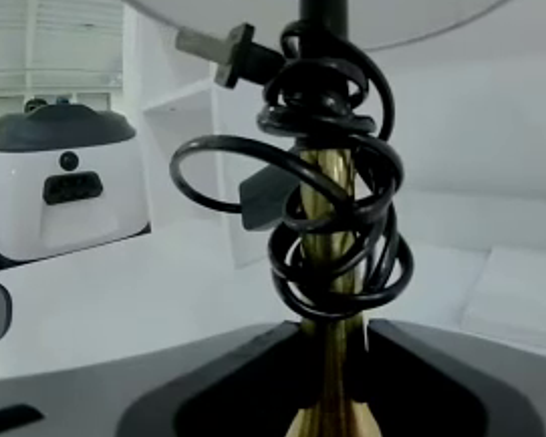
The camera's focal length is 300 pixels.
**Question:** Nearer to camera: the point at x=228, y=309, or the point at x=337, y=333? Tell me briefly.
**Answer:** The point at x=337, y=333, it seems.

**Question:** What's the range from the camera to the point at x=135, y=45? Tell me briefly.
**Answer:** The point at x=135, y=45 sits about 53.5 cm away.

**Question:** What distance is the point at x=524, y=232 from the camera at? Tell me briefly.
**Answer:** The camera is 32.9 cm from the point at x=524, y=232.

**Question:** How far is the point at x=403, y=113 from me, looking through this camera? Tell me briefly.
**Answer:** Close to 43.0 cm.

